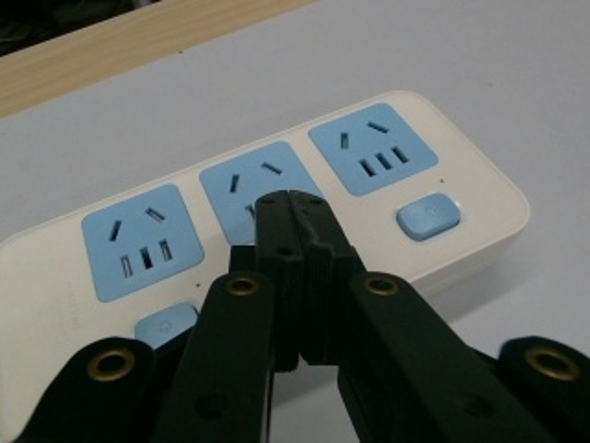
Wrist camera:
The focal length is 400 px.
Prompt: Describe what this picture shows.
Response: A closed black gripper is held over a white power strip with light blue socket panels and buttons.

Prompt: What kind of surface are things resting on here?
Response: They are on a plain, light grey surface.

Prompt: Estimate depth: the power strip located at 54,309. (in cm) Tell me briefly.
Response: The range from the camera to the power strip located at 54,309 is 11.1 centimetres.

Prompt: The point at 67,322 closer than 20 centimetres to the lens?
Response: yes

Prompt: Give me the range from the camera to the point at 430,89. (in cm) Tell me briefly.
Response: The camera sees the point at 430,89 at a depth of 19.9 centimetres.

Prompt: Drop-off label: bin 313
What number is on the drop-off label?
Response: The drop-off label says bin 313.

